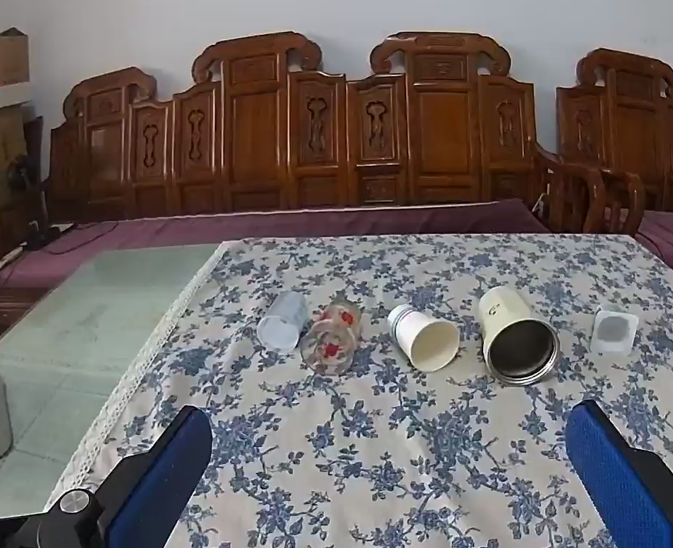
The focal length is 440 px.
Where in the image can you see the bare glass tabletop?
(92, 327)

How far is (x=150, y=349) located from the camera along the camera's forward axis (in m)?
0.617

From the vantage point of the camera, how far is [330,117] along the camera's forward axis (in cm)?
154.6

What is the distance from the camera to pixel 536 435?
40.9cm

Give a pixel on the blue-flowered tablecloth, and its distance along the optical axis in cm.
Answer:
[390,477], 38.7 cm

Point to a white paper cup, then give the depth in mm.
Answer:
(426, 339), 517 mm

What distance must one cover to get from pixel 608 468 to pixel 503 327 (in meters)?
0.404

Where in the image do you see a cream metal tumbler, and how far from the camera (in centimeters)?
(516, 338), 49.5 centimeters

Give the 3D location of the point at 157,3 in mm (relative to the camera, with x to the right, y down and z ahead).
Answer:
(-793, -1134, 1484)

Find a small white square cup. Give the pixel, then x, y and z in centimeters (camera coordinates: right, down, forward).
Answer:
(612, 331), at (37.5, 7.8, 50.9)

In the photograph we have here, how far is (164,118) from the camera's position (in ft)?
5.313

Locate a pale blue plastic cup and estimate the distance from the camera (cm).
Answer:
(285, 322), 59.1 cm

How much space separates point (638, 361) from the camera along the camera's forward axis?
1.607ft

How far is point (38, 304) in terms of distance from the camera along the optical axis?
0.790 metres

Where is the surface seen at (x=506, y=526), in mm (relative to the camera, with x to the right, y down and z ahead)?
(143, 222, 316)

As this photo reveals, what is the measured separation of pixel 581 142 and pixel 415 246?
1.040m

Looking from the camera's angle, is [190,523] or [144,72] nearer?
[190,523]

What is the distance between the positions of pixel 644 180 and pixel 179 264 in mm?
1676

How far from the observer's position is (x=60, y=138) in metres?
1.688

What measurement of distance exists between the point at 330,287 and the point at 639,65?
1587mm

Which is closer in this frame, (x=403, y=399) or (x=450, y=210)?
(x=403, y=399)

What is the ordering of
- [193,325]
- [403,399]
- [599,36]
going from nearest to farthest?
[403,399]
[193,325]
[599,36]

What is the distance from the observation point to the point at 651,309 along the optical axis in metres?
0.602
